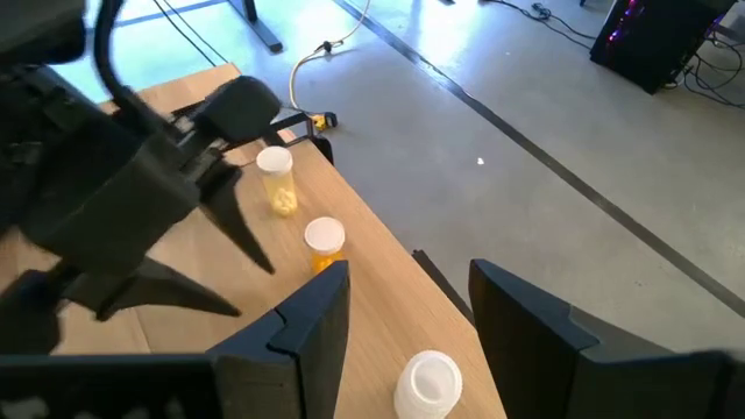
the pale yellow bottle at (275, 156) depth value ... 29.2cm
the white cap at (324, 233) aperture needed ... 2.7cm
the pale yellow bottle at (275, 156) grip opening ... 2.3cm
